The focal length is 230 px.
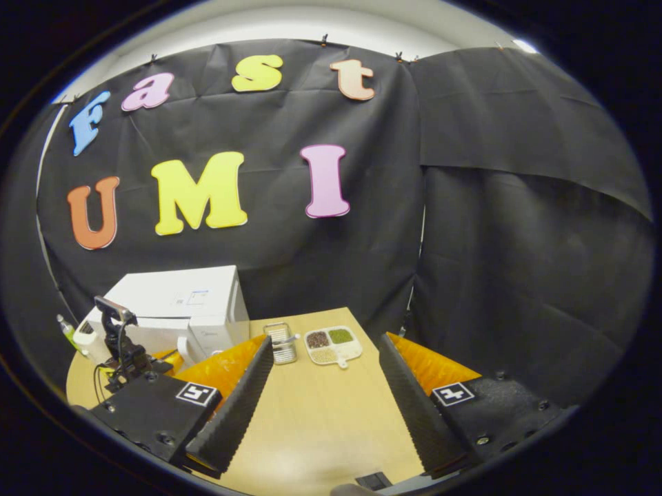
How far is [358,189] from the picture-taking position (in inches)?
32.69

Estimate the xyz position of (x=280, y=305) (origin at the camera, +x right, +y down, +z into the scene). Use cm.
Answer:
(-20.6, 26.8, 86.0)

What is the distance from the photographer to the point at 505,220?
21.75 inches

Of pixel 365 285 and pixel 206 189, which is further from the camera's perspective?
pixel 365 285

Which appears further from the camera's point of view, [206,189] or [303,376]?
[206,189]

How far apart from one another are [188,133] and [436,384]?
904 millimetres

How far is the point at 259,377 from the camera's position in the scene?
0.331 ft

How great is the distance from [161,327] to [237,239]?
0.471 m

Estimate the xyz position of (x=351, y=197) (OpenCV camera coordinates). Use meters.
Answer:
(0.080, -0.221, 0.828)

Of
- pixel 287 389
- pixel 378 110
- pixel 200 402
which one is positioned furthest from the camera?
pixel 378 110

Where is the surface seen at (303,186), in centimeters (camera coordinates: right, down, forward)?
(-9.7, -25.0, 75.5)

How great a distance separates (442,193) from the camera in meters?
0.800

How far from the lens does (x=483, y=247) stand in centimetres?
64.8

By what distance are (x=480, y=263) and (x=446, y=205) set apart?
0.293m

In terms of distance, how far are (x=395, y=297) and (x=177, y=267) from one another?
100.0cm

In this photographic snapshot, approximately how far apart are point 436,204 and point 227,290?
0.850 m

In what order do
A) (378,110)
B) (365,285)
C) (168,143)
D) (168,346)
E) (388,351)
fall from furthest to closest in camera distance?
(365,285) → (378,110) → (168,143) → (168,346) → (388,351)

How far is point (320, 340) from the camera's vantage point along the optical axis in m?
0.601

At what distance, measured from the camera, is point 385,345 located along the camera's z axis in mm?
125

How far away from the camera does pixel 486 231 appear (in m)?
0.629

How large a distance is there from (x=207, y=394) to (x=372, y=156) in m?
0.911

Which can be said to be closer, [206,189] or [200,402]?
[200,402]

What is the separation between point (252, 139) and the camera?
2.149 feet
